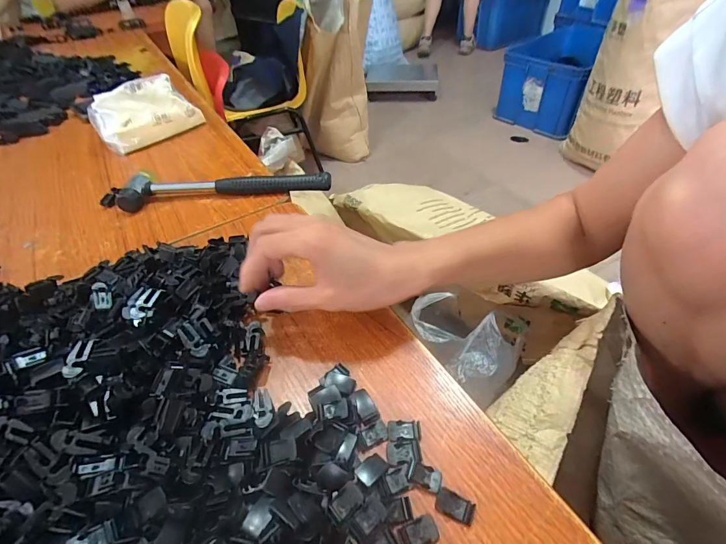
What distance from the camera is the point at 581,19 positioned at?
2162 millimetres

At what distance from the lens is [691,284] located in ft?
0.67

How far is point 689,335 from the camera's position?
24.2cm

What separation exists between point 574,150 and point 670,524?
1.54 m

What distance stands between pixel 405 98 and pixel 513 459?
2253 mm

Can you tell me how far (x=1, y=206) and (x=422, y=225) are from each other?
69.6cm

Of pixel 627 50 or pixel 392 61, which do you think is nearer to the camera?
pixel 627 50

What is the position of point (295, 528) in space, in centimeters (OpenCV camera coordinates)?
(-3.4, 12.9, 18.7)

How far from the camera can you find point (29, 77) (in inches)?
30.30

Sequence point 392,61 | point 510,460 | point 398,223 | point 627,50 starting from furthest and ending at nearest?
point 392,61, point 627,50, point 398,223, point 510,460

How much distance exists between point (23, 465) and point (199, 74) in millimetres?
860

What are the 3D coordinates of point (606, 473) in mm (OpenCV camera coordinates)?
(208, 173, 317)

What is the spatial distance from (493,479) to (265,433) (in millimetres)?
137

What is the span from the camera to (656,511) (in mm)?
300

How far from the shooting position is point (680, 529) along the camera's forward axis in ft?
0.95

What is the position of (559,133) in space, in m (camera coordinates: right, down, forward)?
(0.911, -0.644, 1.722)

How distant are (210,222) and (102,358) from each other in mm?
202

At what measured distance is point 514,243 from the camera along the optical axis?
1.017ft

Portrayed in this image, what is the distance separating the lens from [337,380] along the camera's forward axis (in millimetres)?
259

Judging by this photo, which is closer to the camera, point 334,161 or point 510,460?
point 510,460

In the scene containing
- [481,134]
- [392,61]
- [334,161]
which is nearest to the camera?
[334,161]

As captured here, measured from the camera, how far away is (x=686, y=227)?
18.4 centimetres
